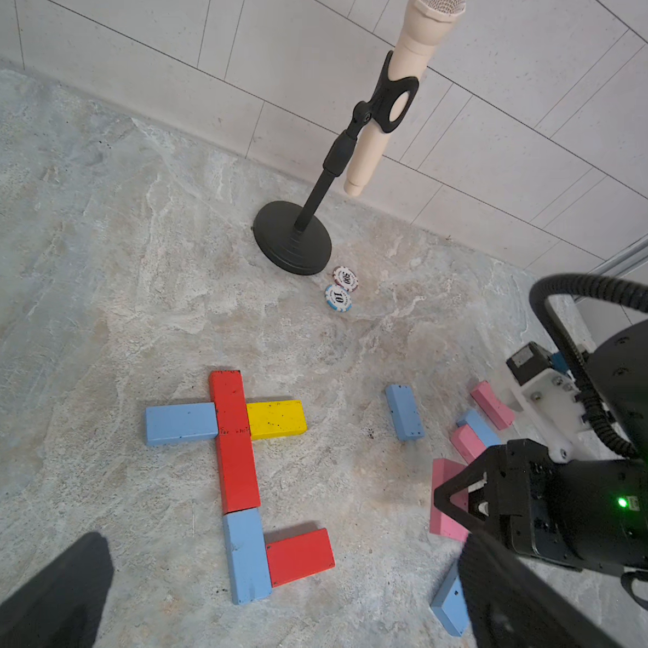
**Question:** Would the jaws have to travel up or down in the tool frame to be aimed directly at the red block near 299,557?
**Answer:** down

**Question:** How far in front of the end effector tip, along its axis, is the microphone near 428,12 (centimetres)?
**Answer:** 32 cm

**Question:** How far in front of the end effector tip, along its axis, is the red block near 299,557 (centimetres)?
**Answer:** 13 cm

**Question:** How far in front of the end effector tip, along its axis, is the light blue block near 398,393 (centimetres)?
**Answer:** 29 cm

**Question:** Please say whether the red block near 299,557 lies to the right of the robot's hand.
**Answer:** yes

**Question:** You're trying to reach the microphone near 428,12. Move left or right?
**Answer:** right

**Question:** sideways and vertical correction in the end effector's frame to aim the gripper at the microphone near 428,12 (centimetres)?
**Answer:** right 12 cm, then up 17 cm

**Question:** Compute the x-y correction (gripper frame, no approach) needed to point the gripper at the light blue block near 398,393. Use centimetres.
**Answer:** right 13 cm, then down 17 cm

